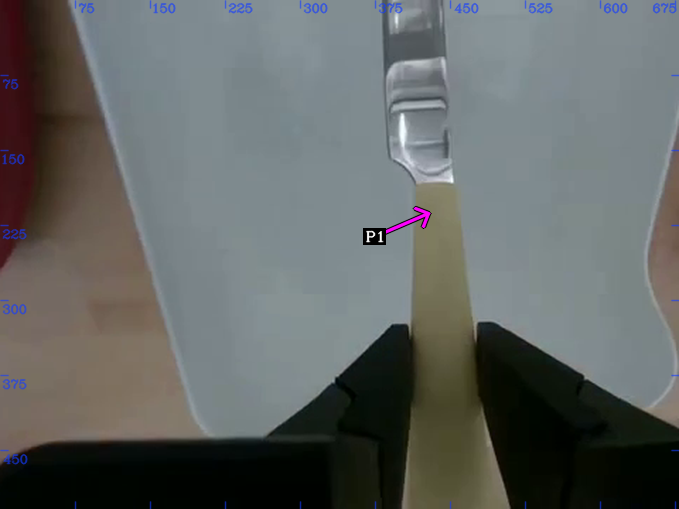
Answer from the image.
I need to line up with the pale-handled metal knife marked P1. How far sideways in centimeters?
0.3cm left
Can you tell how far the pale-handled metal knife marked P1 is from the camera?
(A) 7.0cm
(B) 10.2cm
(B) 10.2cm
